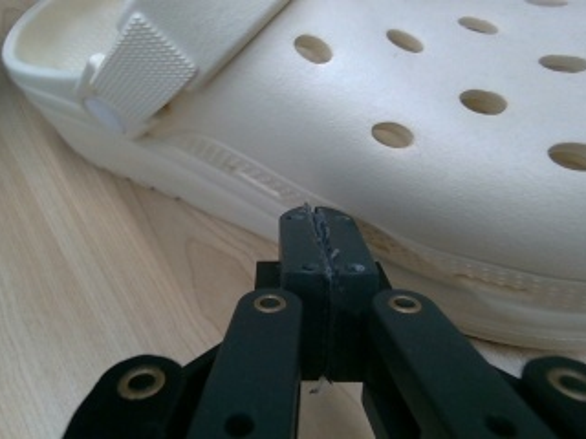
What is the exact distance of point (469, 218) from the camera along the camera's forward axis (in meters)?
0.087

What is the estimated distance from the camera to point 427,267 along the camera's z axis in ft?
0.334

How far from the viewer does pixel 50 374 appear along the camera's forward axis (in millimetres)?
146

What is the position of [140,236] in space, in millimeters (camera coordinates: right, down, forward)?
(-66, 7, 169)

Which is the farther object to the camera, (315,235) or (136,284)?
(136,284)

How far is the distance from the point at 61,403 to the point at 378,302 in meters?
0.130

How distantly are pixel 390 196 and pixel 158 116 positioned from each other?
3.22 inches

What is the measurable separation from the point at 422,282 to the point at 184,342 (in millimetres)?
86

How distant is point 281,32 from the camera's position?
105 millimetres

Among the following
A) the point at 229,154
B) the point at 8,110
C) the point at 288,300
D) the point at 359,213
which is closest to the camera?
the point at 288,300

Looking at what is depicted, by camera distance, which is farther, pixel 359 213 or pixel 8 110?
pixel 8 110

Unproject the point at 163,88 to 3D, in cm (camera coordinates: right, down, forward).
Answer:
(-3.7, -3.8, 11.3)

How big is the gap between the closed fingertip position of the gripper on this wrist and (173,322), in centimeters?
6.9

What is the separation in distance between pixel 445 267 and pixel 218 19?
0.291 ft

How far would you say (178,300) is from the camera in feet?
0.495

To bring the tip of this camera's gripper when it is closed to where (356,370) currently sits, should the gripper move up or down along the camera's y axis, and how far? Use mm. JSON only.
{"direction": "down", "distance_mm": 24}

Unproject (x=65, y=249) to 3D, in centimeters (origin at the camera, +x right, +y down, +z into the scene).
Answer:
(-10.1, 1.3, 17.3)

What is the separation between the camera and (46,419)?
0.138m

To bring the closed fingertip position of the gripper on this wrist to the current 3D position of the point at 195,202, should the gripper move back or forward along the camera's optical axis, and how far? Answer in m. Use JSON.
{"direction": "forward", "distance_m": 0.053}

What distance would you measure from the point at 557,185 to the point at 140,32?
10.5 centimetres

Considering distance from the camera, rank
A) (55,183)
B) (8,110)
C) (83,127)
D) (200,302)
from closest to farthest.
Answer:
(200,302), (83,127), (55,183), (8,110)

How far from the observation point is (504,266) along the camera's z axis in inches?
3.54

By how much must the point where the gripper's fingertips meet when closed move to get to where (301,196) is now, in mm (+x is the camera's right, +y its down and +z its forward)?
(-3, -13, 3)

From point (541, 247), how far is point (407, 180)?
0.036m

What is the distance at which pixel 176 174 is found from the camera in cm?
15.7

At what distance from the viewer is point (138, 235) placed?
0.556 feet

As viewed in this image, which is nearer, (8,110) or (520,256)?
(520,256)
